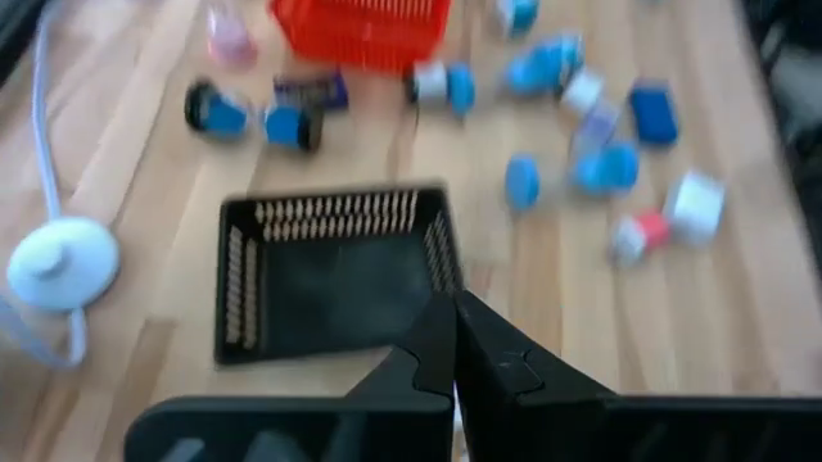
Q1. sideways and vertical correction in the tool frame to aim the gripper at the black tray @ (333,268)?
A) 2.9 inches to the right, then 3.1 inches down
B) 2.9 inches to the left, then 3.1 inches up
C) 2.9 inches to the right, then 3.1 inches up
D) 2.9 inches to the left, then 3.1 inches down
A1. D

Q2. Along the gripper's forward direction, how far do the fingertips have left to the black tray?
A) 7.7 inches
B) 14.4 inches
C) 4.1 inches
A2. A

